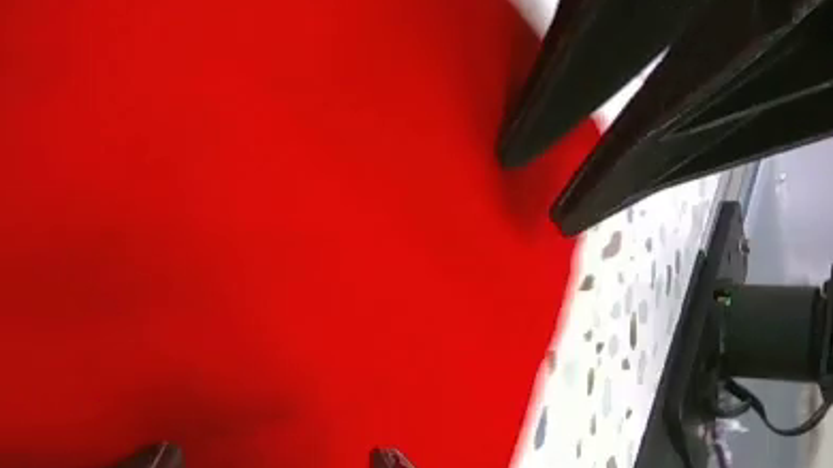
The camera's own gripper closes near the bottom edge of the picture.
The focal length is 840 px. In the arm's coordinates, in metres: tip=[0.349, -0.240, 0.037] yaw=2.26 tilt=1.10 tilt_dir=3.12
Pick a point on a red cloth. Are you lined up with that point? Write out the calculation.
Red cloth: pixel (60, 133)
Where the gripper would land if it went straight down: (195, 443)
Error right in the picture ≈ -0.027 m
Error up in the picture ≈ 0.056 m
Picture right, in the arm's axes = (cos(yaw), sin(yaw)) = (cos(2.26), sin(2.26)) = (-0.636, 0.772)
Picture up, in the arm's axes = (-sin(yaw), cos(yaw)) = (-0.772, -0.636)
Move = error right × picture right + error up × picture up = -0.027 × (-0.636, 0.772) + 0.056 × (-0.772, -0.636) = (-0.026, -0.056) m
Goal = tip + move = (0.349, -0.240) + (-0.026, -0.056) = (0.323, -0.296) m
Length of the move = √((-0.026)² + (-0.056)²) = 0.062 m
Lined up (within 0.02 m)? 0.062 ≥ 0.02, so no
